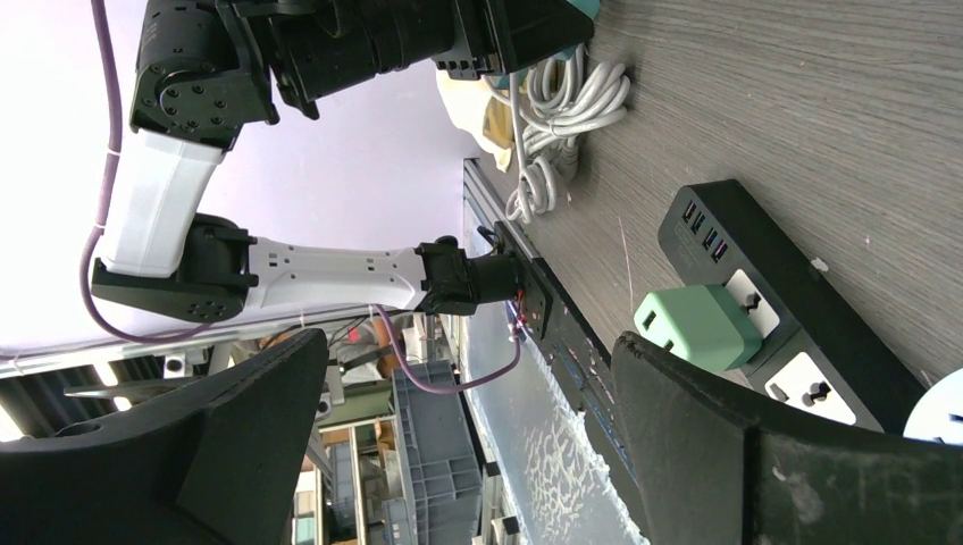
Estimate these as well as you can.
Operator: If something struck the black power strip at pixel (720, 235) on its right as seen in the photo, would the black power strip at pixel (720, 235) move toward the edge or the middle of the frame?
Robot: the middle
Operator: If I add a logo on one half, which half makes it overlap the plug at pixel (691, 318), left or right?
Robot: right
